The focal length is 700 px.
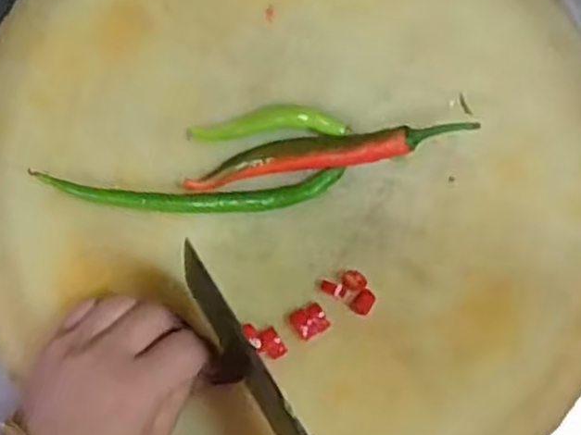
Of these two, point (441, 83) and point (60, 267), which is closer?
point (60, 267)

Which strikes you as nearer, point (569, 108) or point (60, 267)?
point (60, 267)

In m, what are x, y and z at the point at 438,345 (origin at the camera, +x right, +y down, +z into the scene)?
(0.085, 0.074, 0.438)

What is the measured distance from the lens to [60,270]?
406 millimetres

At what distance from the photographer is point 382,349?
43.4cm

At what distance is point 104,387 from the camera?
0.344 metres

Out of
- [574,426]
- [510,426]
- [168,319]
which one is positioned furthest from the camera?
[574,426]

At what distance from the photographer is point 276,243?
17.34 inches

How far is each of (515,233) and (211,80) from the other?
8.26 inches

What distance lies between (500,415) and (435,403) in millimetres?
37

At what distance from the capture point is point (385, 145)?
43.0 cm

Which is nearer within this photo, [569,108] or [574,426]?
[569,108]

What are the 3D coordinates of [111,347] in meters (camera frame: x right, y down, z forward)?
(-0.091, 0.066, 0.355)

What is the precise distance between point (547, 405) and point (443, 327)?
0.226 ft

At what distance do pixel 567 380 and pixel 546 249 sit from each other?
7.5cm

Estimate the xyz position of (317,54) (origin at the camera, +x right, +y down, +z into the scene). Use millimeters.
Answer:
(17, -108, 463)

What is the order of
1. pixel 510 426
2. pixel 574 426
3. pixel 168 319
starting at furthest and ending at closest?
pixel 574 426, pixel 510 426, pixel 168 319

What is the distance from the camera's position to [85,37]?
43.0 cm

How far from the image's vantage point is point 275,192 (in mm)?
442

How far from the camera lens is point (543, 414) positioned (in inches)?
17.14

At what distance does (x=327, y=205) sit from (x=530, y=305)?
0.430 feet

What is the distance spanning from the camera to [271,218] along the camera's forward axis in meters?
0.441

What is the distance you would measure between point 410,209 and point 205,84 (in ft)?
0.498
